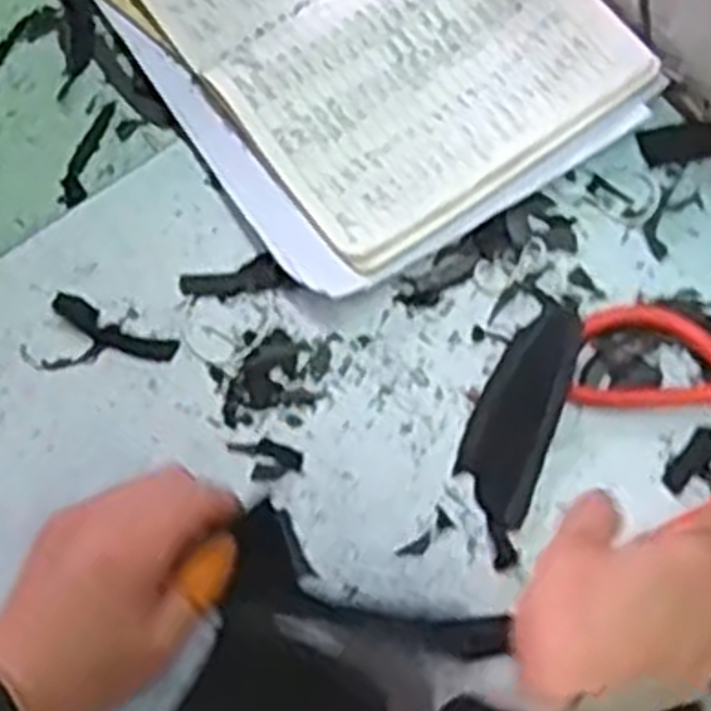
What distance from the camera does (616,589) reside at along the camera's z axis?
1.242ft

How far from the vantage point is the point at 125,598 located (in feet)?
1.610

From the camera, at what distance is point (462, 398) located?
57.7cm

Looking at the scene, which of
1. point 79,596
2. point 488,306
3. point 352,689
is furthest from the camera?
point 488,306

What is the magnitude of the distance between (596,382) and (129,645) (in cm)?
25.5

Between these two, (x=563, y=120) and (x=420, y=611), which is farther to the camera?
(x=563, y=120)

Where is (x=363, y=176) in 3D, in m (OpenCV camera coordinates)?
(0.004, -0.092, 0.593)

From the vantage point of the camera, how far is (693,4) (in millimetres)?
579

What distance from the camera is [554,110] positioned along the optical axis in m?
0.607

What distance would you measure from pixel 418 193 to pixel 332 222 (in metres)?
0.048

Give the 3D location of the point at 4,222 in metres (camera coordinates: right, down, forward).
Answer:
(-0.181, -0.069, 0.602)

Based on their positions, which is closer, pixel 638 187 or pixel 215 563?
pixel 215 563

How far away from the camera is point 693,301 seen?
1.942 feet

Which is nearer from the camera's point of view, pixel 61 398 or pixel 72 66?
pixel 61 398

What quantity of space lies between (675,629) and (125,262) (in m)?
0.334

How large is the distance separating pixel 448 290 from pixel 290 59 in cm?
14.6

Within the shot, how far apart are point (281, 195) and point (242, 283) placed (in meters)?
0.049

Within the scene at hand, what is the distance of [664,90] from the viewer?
0.624 meters

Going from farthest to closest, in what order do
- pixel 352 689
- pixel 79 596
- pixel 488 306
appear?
1. pixel 488 306
2. pixel 352 689
3. pixel 79 596

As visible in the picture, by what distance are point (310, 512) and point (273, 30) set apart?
0.255 m

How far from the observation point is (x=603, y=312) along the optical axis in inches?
23.24

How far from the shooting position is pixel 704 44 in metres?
0.598

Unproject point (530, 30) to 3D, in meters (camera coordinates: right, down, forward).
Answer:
(0.095, -0.176, 0.617)
